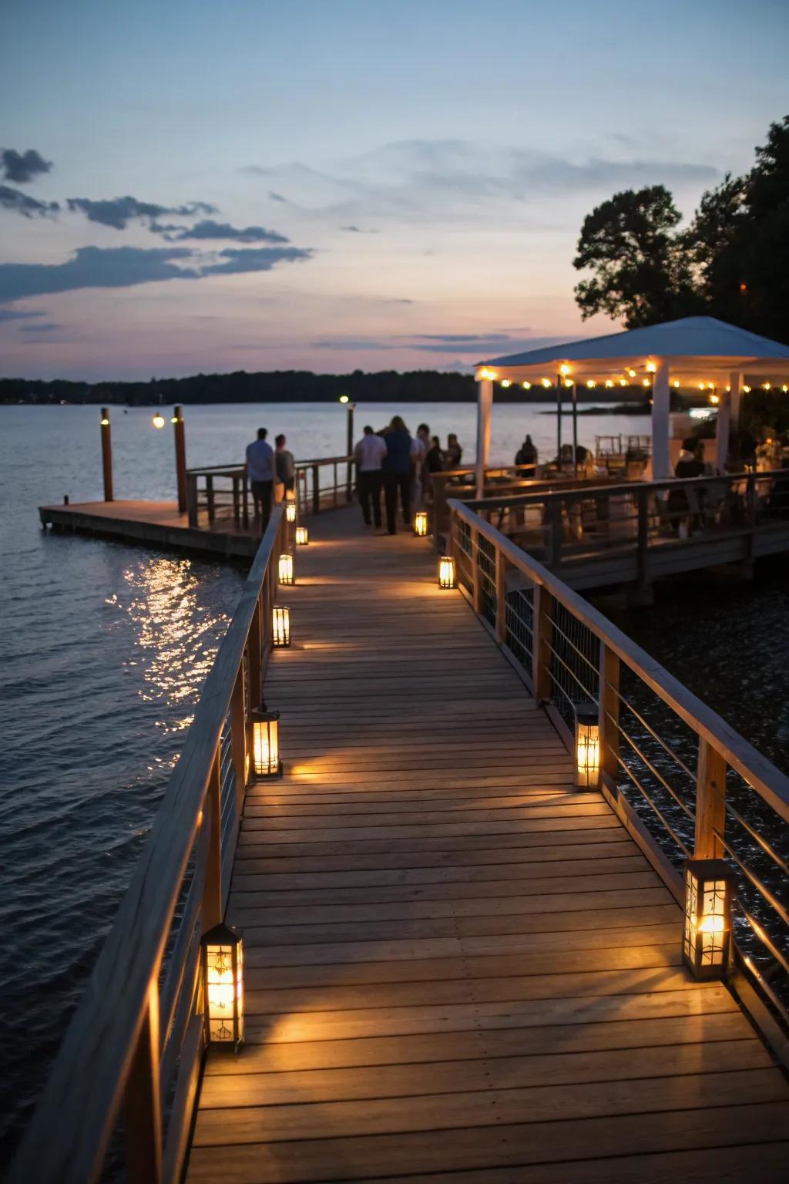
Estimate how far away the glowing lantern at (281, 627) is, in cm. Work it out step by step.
Edges: (280, 605), (279, 648)
Actual size ≈ 32.9 cm
Apparent size = sqrt((280 - 279)^2 + (648 - 605)^2) = 43 px
Focal length ≈ 1040 px
Depth = focal length * actual size / apparent size = 1040 * 32.9 / 43 = 795.7 cm
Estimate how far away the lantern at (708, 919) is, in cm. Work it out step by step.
Edges: (710, 860), (705, 979)
Actual size ≈ 37.8 cm
Apparent size = sqrt((710 - 705)^2 + (979 - 860)^2) = 119 px
Depth = focal length * actual size / apparent size = 1040 * 37.8 / 119 = 330.4 cm
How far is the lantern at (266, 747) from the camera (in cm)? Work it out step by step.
Edges: (263, 706), (267, 778)
Actual size ≈ 35.7 cm
Apparent size = sqrt((267 - 263)^2 + (778 - 706)^2) = 72 px
Depth = focal length * actual size / apparent size = 1040 * 35.7 / 72 = 515.7 cm
